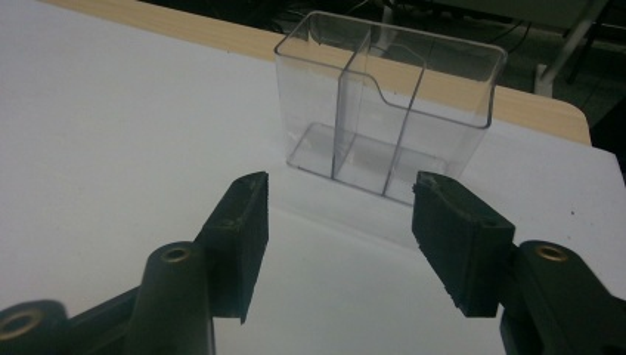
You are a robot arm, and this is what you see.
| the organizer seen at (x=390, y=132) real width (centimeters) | 12.4 |
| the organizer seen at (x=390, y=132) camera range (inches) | 7.8 |
